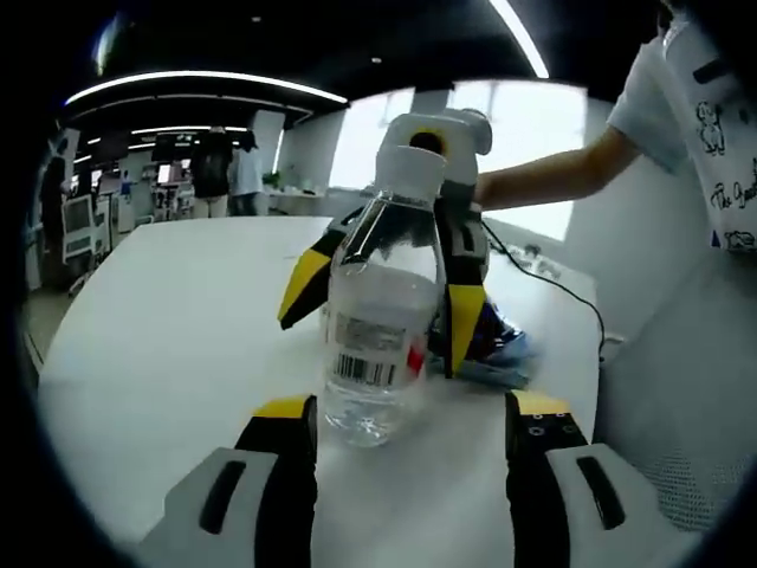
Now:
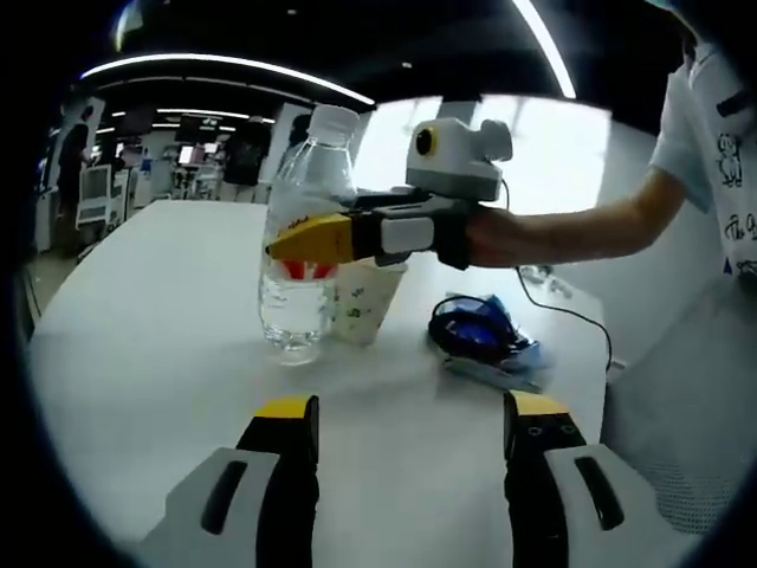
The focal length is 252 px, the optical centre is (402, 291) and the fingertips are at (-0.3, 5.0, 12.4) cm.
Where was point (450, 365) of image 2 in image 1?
[437, 365]
